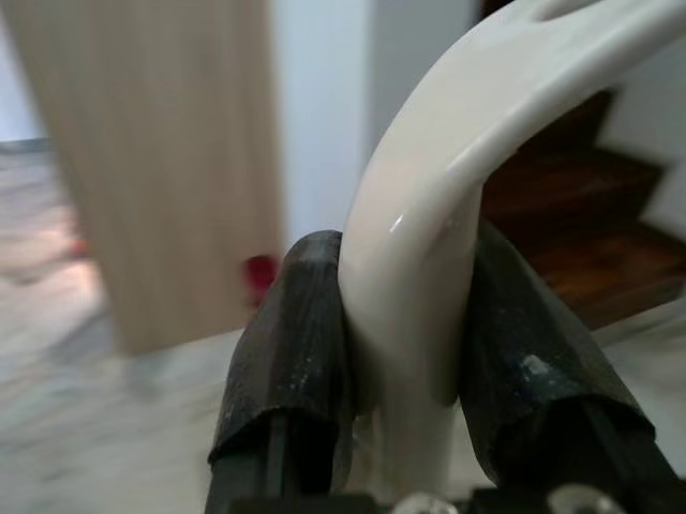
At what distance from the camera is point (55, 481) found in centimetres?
83.9

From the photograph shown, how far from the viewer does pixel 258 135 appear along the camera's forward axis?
3.163 ft

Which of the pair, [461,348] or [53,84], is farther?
[53,84]

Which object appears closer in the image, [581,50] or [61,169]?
[581,50]

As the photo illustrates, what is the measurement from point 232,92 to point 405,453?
92.7cm

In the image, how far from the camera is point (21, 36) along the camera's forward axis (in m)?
0.779

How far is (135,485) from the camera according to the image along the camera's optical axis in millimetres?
830

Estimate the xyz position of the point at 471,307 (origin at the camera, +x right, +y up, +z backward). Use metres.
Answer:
(0.020, -0.009, -0.068)

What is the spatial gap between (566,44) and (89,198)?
99.7 cm

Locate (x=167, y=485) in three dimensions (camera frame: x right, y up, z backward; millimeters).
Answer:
(-333, -454, -830)

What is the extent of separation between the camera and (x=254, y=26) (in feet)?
2.802

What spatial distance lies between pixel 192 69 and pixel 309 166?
295mm

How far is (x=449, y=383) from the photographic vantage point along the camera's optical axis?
72 mm

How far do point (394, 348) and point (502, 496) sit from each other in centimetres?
5.1

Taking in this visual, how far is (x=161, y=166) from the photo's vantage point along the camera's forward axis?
0.919 m

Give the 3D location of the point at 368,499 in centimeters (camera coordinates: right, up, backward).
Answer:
(0.5, -4.6, -7.9)

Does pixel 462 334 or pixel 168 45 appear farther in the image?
pixel 168 45

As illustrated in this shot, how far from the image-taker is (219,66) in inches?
34.12

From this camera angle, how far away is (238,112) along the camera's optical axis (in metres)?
0.922

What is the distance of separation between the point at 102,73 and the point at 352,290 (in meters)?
0.941

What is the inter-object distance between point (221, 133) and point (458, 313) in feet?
3.098
